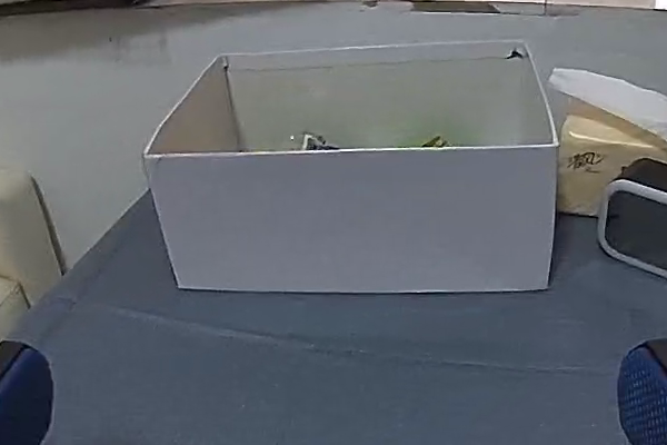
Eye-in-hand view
(1) How broad is the box in mm?
Solution: roughly 283 millimeters
(2) How far from the camera would you say the tissue pack is in mm?
Solution: roughly 501 millimeters
(3) Please tell me the depth of the box as seen from the camera. (in mm)
Solution: roughly 470 millimeters
